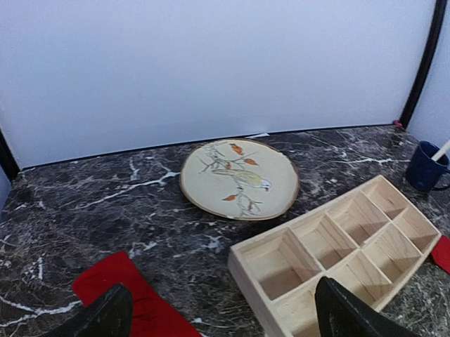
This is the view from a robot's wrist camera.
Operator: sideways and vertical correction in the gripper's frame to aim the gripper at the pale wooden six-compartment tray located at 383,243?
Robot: Right 10.0 inches, down 5.7 inches.
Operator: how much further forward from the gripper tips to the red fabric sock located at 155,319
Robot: 3.2 inches.
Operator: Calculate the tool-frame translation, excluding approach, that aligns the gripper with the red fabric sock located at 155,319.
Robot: Left 2.9 inches, down 6.5 inches.
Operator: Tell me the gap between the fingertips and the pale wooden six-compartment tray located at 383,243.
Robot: 13.3 inches.
